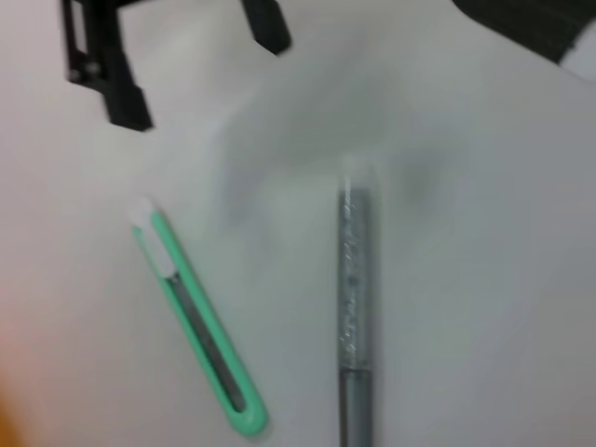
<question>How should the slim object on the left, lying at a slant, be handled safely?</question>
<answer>Grip it by the middle of its casing and keep clear of the ends, where a blade could come out.</answer>
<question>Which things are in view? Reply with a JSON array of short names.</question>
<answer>["green utility knife", "dark grey pen-like object", "black gripper parts", "pale surface", "orange blur"]</answer>
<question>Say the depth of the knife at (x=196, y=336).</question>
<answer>25.7 cm.</answer>
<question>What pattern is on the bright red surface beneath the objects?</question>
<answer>The surface is plain whitish-grey, not red.</answer>
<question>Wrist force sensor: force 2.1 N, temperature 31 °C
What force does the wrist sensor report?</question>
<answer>The wrist sensor reports a force of 2.1 N.</answer>
